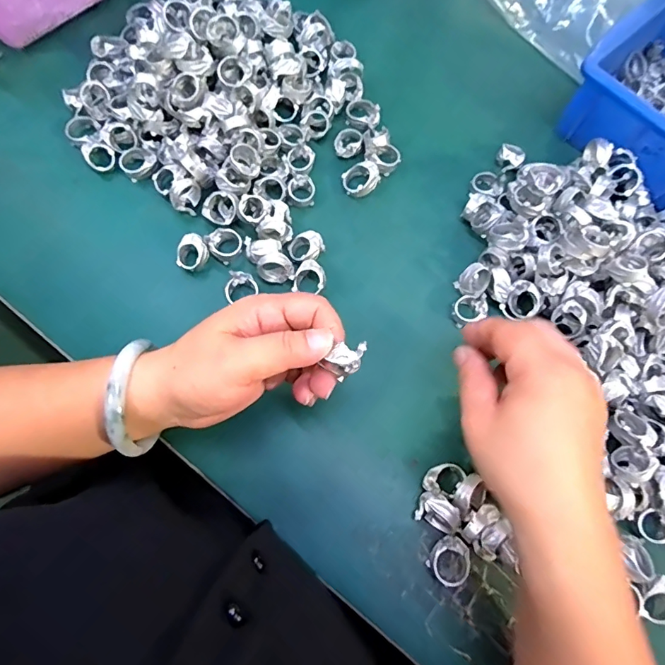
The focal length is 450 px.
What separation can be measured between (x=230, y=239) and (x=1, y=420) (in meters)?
0.199

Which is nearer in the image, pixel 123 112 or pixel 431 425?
pixel 431 425

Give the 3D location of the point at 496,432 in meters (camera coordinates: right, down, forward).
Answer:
(0.081, 0.050, 0.226)

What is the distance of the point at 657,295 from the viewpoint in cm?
31.7

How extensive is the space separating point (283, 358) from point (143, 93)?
0.911 feet

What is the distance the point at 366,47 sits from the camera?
1.443 feet

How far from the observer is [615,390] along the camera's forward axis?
1.021 feet

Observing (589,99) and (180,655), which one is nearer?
(180,655)

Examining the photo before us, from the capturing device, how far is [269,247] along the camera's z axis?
13.73 inches

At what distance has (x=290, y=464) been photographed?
0.332 m

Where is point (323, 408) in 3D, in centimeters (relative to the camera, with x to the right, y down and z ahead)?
(-0.7, 5.7, 34.2)

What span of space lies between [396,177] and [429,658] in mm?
357

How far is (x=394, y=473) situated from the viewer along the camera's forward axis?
0.325 meters

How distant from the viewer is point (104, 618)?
20.4cm

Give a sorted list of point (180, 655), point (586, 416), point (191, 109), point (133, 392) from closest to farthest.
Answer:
point (180, 655), point (586, 416), point (133, 392), point (191, 109)

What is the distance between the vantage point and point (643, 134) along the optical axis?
363 mm

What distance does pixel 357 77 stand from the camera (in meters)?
0.410

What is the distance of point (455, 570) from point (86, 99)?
18.47 inches

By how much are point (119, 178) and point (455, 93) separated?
0.327 meters

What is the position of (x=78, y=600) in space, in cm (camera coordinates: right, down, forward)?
(-11.3, 11.9, 20.5)

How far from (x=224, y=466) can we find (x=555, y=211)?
12.44 inches

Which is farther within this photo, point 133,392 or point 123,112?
point 123,112

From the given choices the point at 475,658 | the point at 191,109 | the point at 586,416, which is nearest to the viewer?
the point at 586,416
